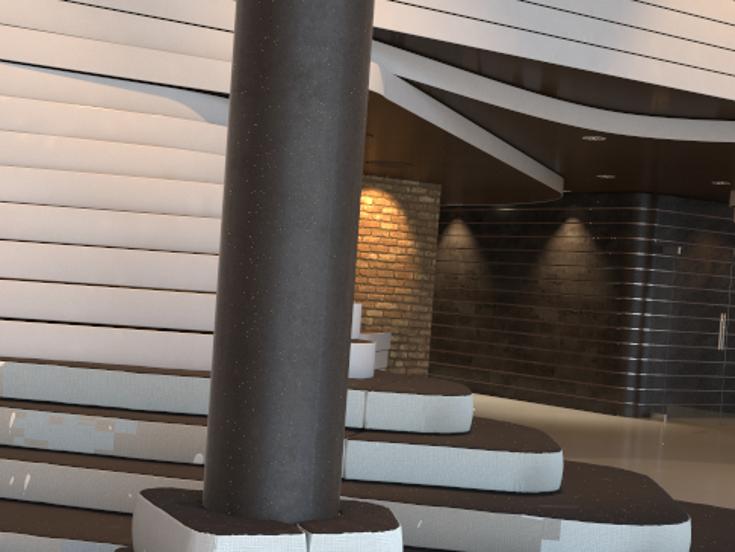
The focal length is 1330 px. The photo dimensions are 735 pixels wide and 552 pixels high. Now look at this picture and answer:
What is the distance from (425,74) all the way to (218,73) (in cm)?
202

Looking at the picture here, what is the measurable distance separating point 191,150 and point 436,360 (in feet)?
39.9

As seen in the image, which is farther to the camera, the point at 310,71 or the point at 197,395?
the point at 197,395

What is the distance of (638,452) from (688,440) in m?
1.70

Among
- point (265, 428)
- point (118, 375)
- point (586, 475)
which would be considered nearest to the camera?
point (265, 428)

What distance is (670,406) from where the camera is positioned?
16046 mm

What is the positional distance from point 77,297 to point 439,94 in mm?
4016

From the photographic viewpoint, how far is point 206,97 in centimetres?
731

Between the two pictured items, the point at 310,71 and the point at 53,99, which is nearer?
the point at 310,71

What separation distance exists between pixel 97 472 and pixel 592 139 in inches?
282

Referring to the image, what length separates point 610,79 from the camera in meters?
9.40

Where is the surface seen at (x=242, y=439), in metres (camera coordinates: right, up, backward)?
(-0.33, -0.43, -3.47)

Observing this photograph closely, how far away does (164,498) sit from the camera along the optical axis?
3644 mm

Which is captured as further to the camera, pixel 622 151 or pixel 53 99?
pixel 622 151

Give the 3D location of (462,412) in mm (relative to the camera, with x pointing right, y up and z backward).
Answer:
(399, -578, -5676)

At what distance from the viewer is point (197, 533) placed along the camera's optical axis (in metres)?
3.23

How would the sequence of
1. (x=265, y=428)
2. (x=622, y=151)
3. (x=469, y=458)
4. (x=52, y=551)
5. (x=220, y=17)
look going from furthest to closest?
(x=622, y=151) → (x=220, y=17) → (x=469, y=458) → (x=52, y=551) → (x=265, y=428)

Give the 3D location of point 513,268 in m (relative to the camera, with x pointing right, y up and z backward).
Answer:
(1.92, 0.09, -17.77)

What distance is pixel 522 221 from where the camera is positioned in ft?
58.1

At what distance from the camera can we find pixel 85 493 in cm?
519

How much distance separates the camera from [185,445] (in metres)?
5.40

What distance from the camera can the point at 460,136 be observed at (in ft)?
33.8

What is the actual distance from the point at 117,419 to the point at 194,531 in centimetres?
230
